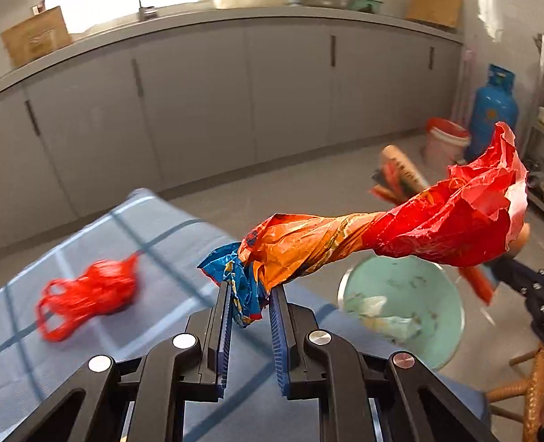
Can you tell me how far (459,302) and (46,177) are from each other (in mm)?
1319

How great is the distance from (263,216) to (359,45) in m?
0.930

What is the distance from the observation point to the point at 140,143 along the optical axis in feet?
3.147

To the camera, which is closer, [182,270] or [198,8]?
[182,270]

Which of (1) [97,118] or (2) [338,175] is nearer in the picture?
(1) [97,118]

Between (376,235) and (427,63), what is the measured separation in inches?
70.44

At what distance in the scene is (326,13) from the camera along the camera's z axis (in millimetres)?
912

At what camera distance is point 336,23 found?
0.968 metres

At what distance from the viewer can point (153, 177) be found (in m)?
1.073

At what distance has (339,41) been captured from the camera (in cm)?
103.1

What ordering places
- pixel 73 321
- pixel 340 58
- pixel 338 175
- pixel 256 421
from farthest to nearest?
pixel 338 175, pixel 340 58, pixel 73 321, pixel 256 421

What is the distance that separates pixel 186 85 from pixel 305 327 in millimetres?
1026

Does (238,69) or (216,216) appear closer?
(238,69)

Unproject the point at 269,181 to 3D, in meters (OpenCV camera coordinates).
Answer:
(-0.013, -0.181, 1.281)

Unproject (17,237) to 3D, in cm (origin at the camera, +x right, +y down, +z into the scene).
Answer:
(-116.2, 8.2, 87.6)

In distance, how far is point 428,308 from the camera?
0.433 m

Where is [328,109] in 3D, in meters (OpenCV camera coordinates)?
(0.281, -0.531, 1.246)

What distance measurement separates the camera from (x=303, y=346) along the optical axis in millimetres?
79

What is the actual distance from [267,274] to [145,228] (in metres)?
0.279

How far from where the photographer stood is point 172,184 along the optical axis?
3.726ft

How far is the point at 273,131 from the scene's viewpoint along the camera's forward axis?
1194mm

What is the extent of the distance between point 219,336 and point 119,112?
3.377 ft

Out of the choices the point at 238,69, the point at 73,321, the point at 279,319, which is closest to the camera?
the point at 279,319
